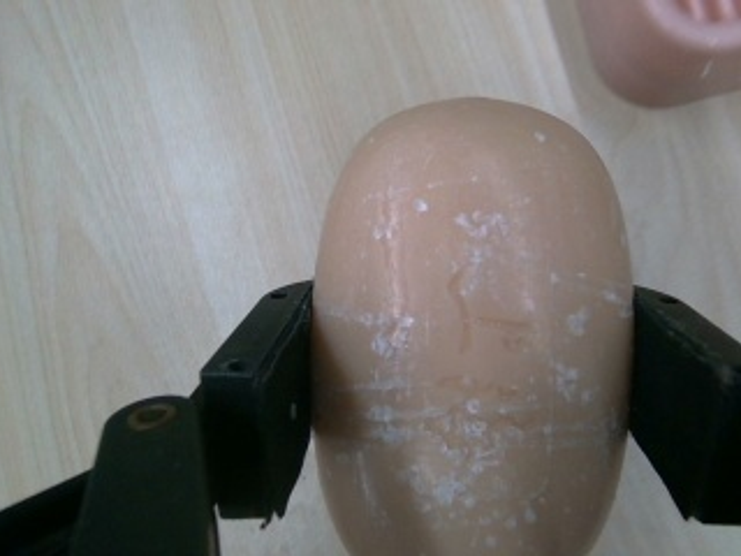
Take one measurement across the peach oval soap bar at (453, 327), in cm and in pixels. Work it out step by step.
True span ~ 5.0 cm
Endpoints: (313, 327), (631, 327)
Apparent span = 631 - 313 = 318 px
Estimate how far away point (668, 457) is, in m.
0.076
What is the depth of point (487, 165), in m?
0.071
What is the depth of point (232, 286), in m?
0.157
